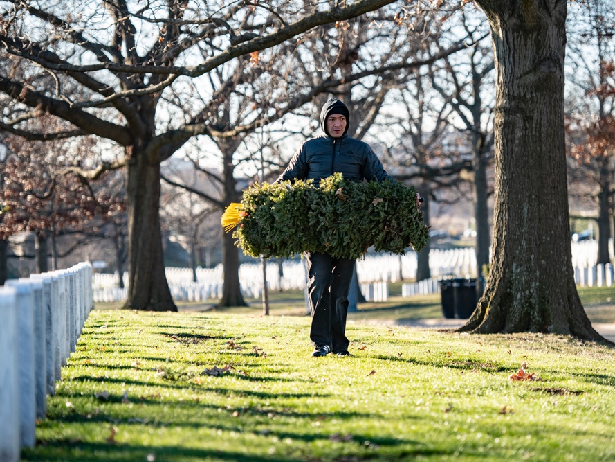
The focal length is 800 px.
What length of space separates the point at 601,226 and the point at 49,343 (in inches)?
1244

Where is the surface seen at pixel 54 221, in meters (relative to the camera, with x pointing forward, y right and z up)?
(29.33, -9.26, 0.33)

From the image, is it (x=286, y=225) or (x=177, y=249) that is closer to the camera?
(x=286, y=225)

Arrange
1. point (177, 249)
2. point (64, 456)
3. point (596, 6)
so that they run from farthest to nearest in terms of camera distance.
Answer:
point (177, 249)
point (596, 6)
point (64, 456)

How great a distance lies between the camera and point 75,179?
30.0 m

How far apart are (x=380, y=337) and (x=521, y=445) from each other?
5.71 metres

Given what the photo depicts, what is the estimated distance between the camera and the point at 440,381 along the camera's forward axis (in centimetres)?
671

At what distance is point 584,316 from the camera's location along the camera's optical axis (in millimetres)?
11641

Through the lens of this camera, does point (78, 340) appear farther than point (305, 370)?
Yes

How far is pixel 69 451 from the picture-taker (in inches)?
166

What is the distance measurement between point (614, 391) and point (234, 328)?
18.5ft

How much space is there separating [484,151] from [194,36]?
13661 millimetres

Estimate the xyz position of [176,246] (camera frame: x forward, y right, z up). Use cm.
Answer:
(7699, -1256, -153)

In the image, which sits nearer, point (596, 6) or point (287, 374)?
point (287, 374)

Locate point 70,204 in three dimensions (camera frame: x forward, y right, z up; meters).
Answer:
(30.57, -9.04, 1.00)

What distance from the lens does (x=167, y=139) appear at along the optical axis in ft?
60.9

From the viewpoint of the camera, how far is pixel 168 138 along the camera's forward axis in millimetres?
18560

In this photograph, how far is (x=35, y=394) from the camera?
191 inches

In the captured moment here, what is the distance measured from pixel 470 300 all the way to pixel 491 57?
33.1 ft

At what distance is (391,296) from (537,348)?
25.1 metres

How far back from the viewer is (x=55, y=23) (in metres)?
15.1

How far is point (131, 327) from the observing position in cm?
1112

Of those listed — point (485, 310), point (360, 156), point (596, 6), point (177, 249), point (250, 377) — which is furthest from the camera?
point (177, 249)
